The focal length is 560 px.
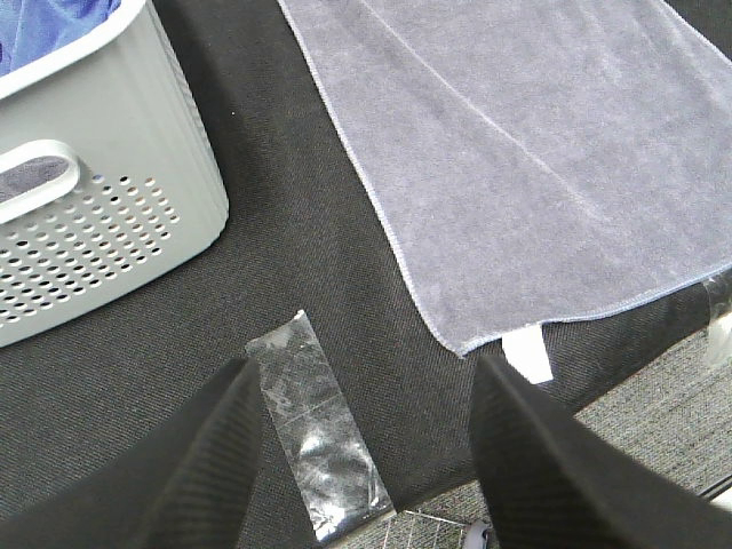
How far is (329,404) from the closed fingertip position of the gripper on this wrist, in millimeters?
234

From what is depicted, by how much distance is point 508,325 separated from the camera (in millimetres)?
359

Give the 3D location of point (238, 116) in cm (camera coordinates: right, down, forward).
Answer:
(-10.2, -10.9, 46.1)

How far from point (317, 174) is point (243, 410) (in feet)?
1.105

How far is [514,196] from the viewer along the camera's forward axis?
407 millimetres

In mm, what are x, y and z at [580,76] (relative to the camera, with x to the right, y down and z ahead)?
(174, -139, 457)

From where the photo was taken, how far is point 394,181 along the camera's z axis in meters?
0.420

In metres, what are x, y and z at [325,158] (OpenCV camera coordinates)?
(-0.030, -0.070, 0.435)

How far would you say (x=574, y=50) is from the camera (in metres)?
0.471

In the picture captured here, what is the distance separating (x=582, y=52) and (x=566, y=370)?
0.273 meters

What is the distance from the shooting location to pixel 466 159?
426 mm

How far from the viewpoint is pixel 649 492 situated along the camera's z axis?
0.071m

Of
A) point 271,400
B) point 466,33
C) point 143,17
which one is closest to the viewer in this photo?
point 143,17

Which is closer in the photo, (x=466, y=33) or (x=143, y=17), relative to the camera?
(x=143, y=17)

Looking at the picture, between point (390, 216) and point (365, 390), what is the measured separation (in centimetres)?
12.6

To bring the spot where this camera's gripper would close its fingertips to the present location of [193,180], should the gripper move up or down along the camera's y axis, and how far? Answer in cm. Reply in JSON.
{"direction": "up", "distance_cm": 7.4}

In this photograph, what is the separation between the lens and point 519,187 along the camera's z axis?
1.348 feet

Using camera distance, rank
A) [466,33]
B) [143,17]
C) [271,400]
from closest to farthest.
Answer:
[143,17] < [271,400] < [466,33]

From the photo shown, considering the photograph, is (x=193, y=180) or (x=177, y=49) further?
(x=177, y=49)

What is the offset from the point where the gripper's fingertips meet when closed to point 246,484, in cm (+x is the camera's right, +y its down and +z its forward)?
(-2.2, 1.3, -1.3)

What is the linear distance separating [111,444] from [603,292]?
1.052ft

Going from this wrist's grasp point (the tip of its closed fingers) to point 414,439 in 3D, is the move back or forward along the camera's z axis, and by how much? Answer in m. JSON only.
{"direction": "forward", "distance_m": 0.212}

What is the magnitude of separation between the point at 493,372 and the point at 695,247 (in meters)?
0.335

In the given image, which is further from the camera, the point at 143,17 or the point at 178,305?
the point at 178,305

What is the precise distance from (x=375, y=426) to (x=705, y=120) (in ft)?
1.090

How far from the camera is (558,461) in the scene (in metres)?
0.078

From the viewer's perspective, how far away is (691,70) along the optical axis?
1.479ft
